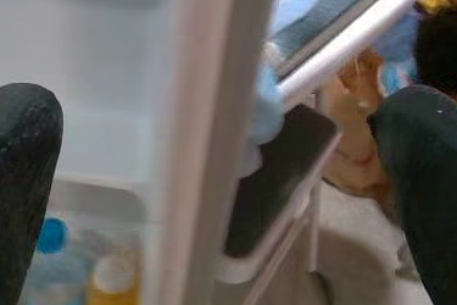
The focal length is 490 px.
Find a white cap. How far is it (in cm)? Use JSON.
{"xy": [113, 273], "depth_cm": 45.3}
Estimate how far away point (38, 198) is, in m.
0.088
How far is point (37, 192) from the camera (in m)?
0.087
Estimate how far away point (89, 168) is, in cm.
33.7
